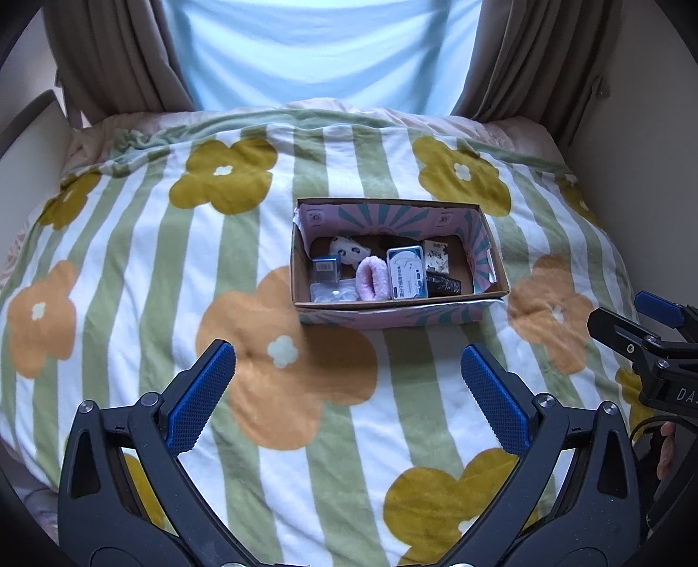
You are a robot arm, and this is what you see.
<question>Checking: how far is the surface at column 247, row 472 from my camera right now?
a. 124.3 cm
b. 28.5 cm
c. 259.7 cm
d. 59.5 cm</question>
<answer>b</answer>
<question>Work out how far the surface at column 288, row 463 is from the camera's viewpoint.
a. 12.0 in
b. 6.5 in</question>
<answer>a</answer>
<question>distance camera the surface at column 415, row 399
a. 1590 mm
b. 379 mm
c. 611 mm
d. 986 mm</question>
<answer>b</answer>
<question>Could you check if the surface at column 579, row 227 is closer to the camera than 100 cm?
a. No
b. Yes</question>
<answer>b</answer>
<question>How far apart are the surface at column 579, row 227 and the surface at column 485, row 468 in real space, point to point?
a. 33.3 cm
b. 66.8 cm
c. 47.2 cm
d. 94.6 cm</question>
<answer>b</answer>
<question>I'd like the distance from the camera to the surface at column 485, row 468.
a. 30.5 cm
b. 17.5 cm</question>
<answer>a</answer>
